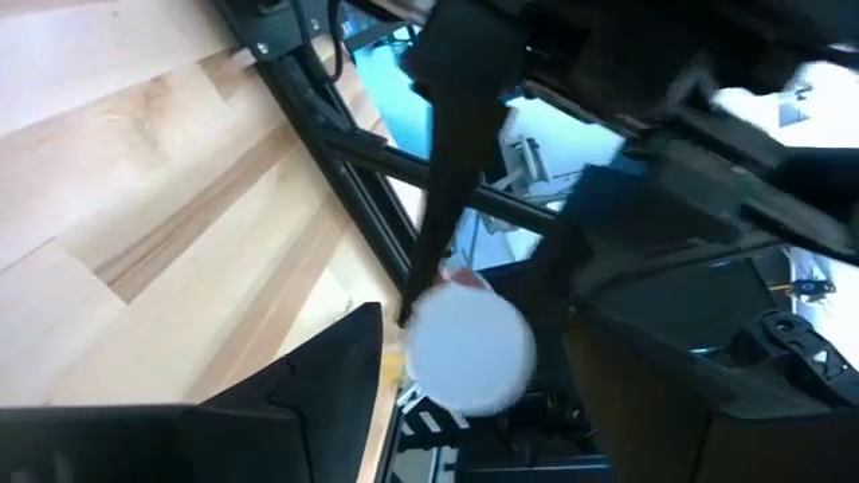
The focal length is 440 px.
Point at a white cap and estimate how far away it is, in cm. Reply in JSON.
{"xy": [470, 340], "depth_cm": 9.2}
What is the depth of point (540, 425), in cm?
60.0
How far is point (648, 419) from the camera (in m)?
0.071
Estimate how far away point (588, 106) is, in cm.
10.7
